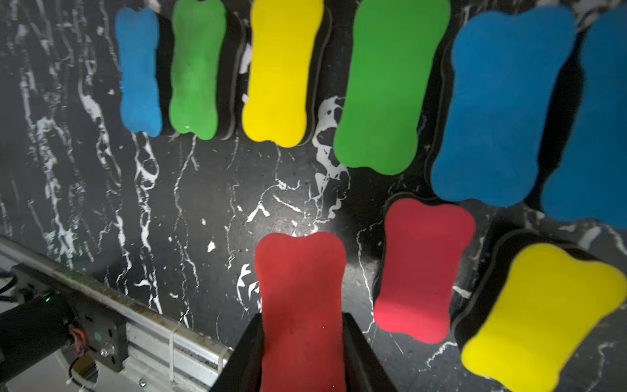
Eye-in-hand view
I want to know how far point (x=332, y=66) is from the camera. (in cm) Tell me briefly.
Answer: Measured from the camera, point (x=332, y=66) is 12.5 centimetres away.
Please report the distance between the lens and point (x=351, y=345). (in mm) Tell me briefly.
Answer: Point (x=351, y=345) is at a depth of 73 millimetres.
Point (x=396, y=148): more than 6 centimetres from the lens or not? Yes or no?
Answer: yes
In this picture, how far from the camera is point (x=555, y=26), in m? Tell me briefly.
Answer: Point (x=555, y=26) is at a depth of 0.081 metres.
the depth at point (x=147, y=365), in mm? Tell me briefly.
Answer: The camera is separated from point (x=147, y=365) by 244 millimetres.
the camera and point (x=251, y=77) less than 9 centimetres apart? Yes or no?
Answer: no
